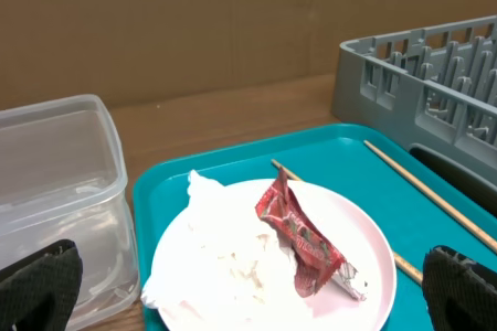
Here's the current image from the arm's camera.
Q1. To tow the pale plate at column 342, row 221 further from the centre of the photo, which side of it should the rope be tied to, right or left?
A1. Right

Q2. Suppose I mirror this picture across its vertical axis. Would the pale plate at column 342, row 221 then appear on the left or right?
A2. Left

Q3. Should the operator aim the camera further right or left to frame the grey dish rack at column 492, row 116 in the middle?
A3. Right

